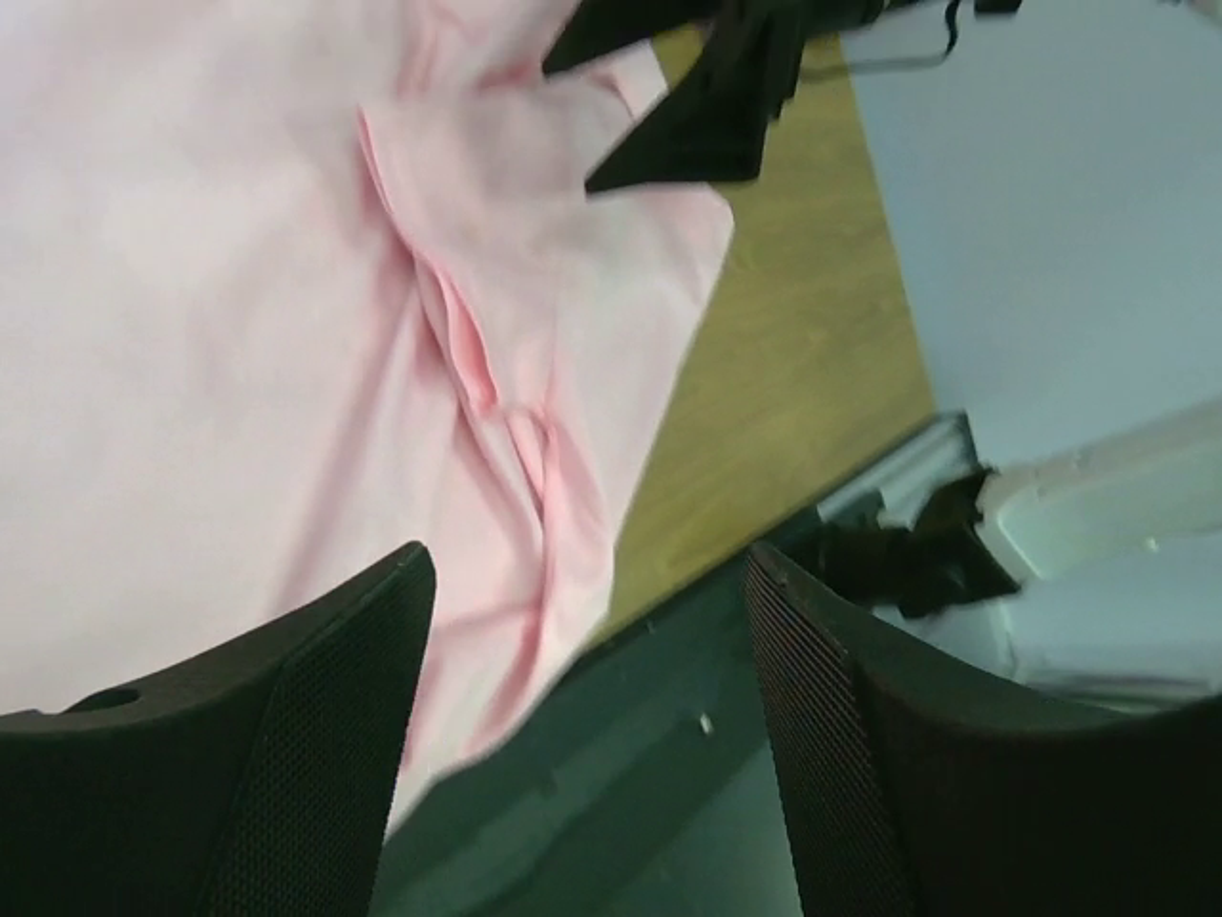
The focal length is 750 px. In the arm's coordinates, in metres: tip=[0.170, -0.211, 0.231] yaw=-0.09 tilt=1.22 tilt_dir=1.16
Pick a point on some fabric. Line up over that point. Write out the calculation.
Fabric: at (325, 314)
Spot straight below the gripper: (262, 600)
Gap right in the image ~ 0.013 m
Gap up in the image ~ 0.127 m
Image right, in the arm's axes = (cos(yaw), sin(yaw)) = (cos(-0.09), sin(-0.09)) = (0.996, -0.090)
Image up, in the arm's axes = (-sin(yaw), cos(yaw)) = (0.090, 0.996)
Move = gap right * image right + gap up * image up = 0.013 * (0.996, -0.090) + 0.127 * (0.090, 0.996) = (0.024, 0.125) m
Target = tip + move = (0.170, -0.211) + (0.024, 0.125) = (0.194, -0.086) m
Distance to move = sqrt(0.024**2 + 0.125**2) = 0.127 m
Lined up before moving (within 0.02 m)? 0.127 >= 0.02, so no
